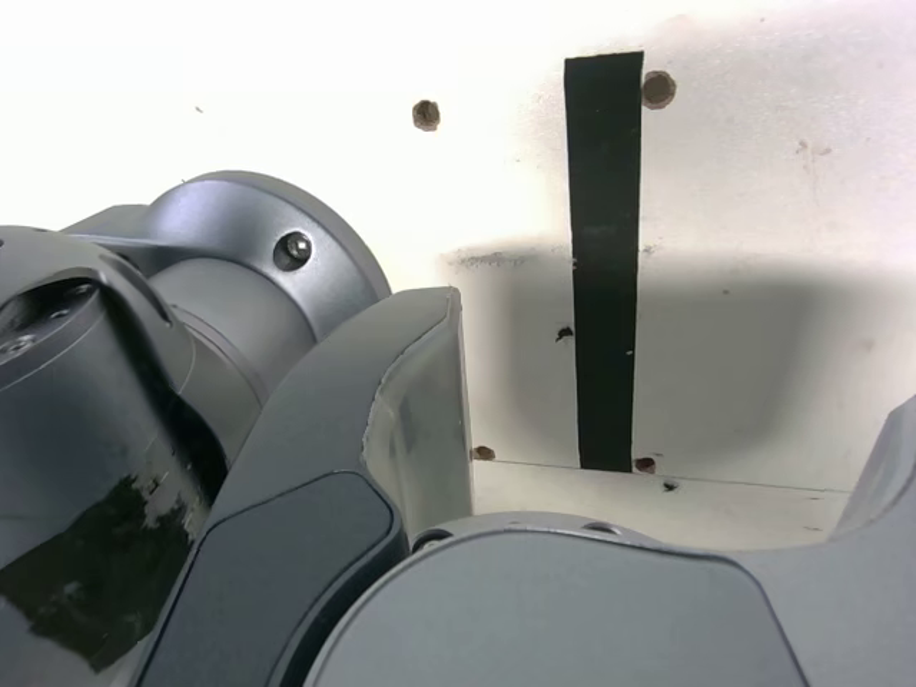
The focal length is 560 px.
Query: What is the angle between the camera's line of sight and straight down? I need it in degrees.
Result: 37
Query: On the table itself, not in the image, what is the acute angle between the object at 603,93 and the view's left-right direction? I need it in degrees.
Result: 82
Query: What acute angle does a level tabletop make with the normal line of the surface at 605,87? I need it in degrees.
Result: 89
